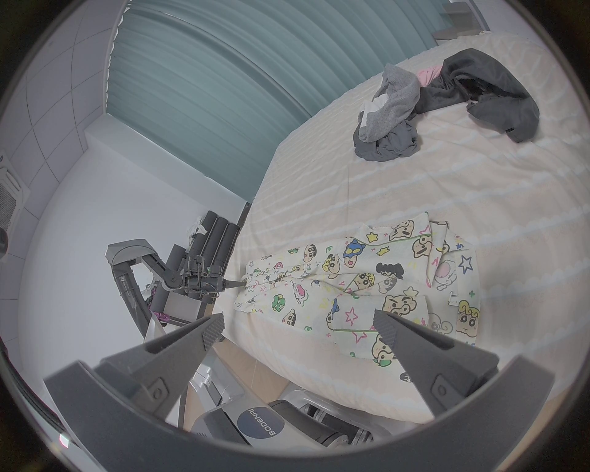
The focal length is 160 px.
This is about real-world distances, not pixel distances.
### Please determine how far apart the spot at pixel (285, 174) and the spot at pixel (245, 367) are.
1.376 metres

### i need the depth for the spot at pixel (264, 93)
Close to 1.121 metres.

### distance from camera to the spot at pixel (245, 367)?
It's 0.967 metres away.

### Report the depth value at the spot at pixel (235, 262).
0.752 metres, roughly.

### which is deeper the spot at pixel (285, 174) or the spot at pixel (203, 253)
The spot at pixel (203, 253), by depth.

